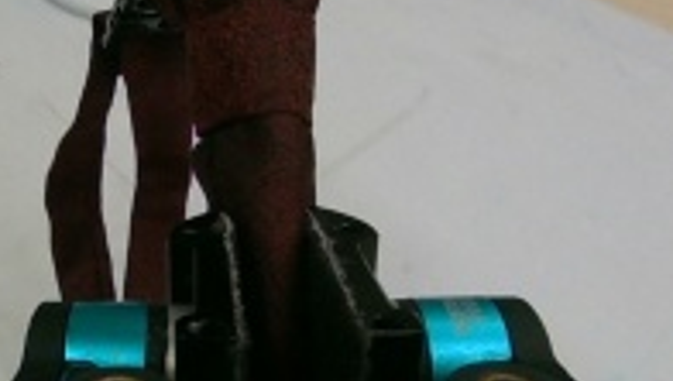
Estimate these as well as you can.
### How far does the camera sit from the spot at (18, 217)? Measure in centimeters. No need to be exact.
I'd estimate 29 cm.

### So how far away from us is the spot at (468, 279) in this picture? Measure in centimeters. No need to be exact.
Roughly 28 cm from the viewpoint.

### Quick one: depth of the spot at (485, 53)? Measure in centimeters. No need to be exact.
About 37 cm from the camera.

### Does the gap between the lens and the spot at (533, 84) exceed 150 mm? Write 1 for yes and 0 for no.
1

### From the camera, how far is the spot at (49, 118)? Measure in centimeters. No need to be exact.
Close to 33 cm.

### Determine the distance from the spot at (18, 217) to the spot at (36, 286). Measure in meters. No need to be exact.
About 0.04 m apart.

